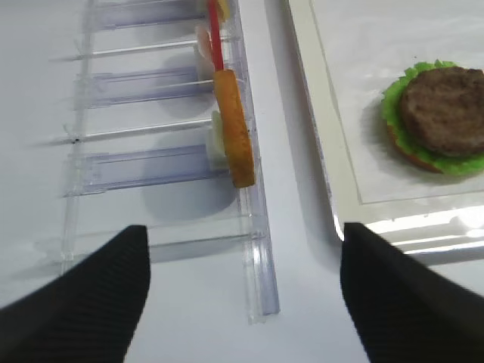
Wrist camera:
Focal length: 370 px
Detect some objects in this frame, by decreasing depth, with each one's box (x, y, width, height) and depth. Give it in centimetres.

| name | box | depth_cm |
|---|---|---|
| clear acrylic rack | [61, 0, 218, 322] | 36.5 |
| white tray | [288, 0, 196, 254] | 32.4 |
| brown burger patty | [399, 67, 85, 90] | 32.3 |
| green lettuce leaf | [382, 60, 102, 116] | 32.1 |

